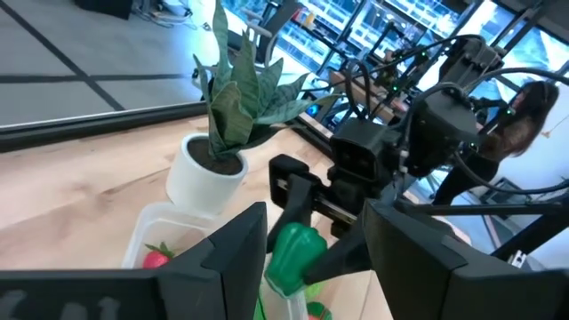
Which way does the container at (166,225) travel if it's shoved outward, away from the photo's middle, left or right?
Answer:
Left.
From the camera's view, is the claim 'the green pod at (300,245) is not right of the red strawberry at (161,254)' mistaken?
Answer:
Yes.
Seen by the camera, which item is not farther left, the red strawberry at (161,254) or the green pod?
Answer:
The green pod.
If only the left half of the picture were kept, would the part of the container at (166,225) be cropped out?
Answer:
No.
